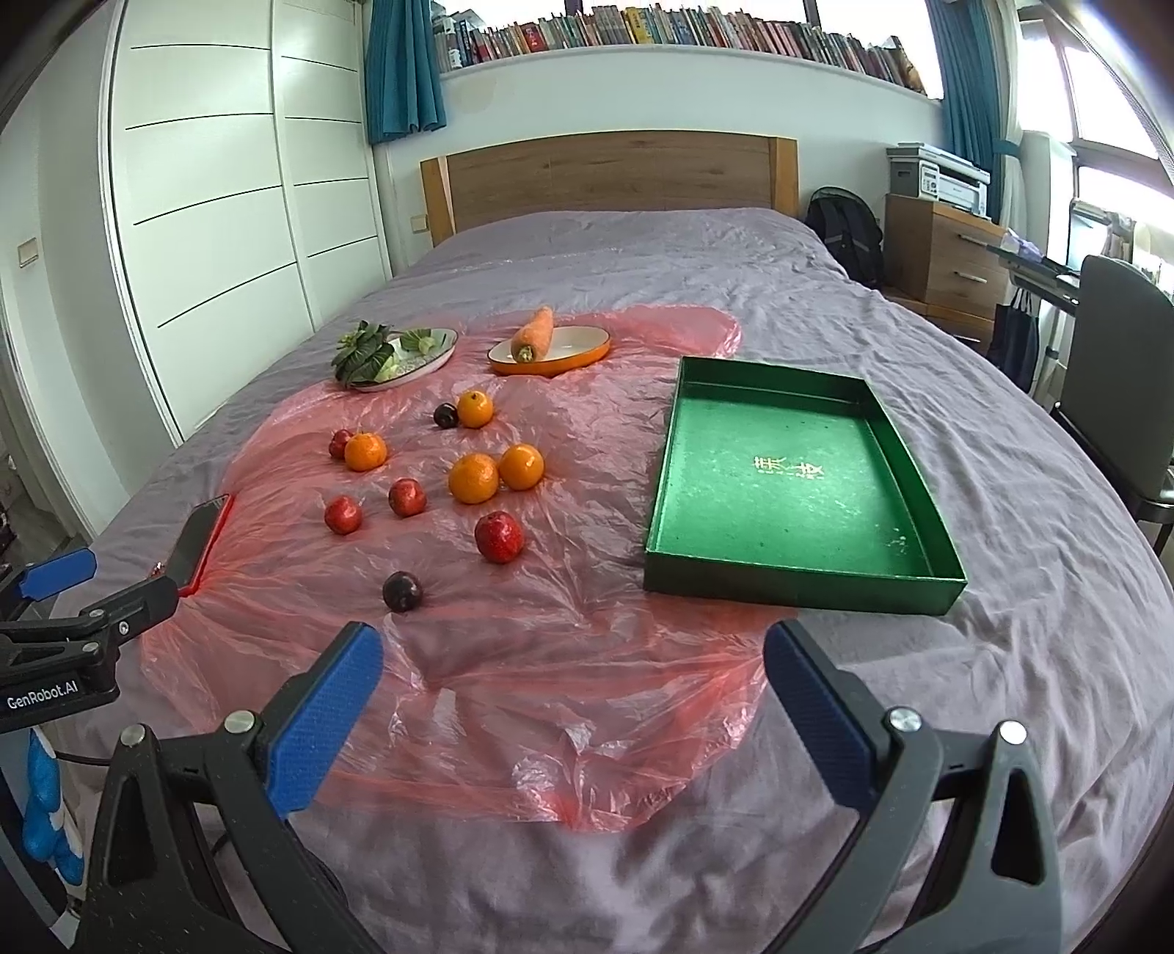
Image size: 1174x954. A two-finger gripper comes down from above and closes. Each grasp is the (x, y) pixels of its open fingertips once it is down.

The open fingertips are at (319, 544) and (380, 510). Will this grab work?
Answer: No

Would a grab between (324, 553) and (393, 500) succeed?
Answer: No

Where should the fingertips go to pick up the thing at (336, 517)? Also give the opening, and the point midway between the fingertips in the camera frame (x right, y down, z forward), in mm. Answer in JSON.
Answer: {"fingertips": [[318, 531], [369, 502]], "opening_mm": 54, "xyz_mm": [-199, 21, 356]}

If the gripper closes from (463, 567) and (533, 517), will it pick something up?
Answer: Yes

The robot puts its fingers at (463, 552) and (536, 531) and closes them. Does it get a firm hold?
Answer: Yes

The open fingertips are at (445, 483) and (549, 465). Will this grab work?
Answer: Yes

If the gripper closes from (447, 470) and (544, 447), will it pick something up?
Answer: No

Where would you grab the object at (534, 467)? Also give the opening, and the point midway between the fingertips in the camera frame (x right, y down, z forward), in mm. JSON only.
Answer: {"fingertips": [[445, 484], [549, 465]], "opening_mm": 90, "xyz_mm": [-65, -15, 379]}

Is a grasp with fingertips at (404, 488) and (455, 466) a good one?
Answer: No

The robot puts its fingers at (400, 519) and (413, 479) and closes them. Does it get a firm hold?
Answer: Yes

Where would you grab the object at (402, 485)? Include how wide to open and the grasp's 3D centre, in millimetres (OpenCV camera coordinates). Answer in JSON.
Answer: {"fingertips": [[379, 509], [433, 487]], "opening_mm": 51, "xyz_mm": [-142, 6, 367]}

